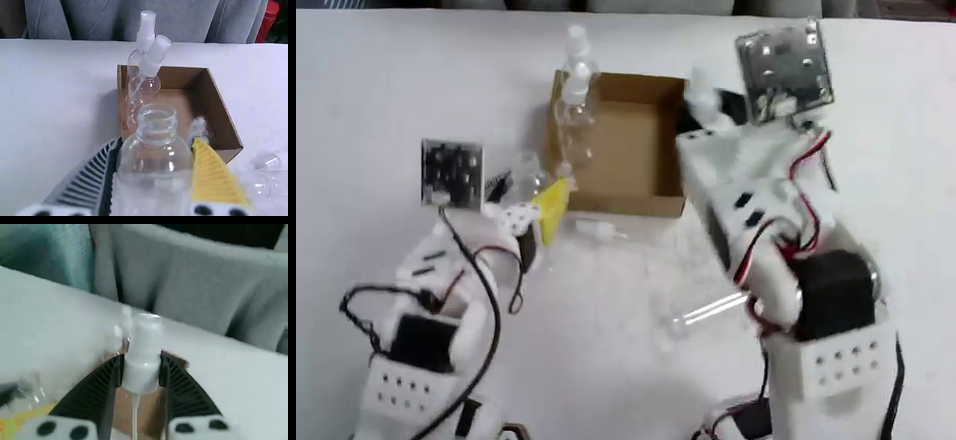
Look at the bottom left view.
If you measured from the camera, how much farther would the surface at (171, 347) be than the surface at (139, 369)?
approx. 13.7 in

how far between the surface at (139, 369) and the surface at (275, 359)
approx. 18.7 in

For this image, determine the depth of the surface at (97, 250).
approx. 19.9 in

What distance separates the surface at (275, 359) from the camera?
approx. 19.1 in

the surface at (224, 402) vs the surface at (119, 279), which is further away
the surface at (119, 279)

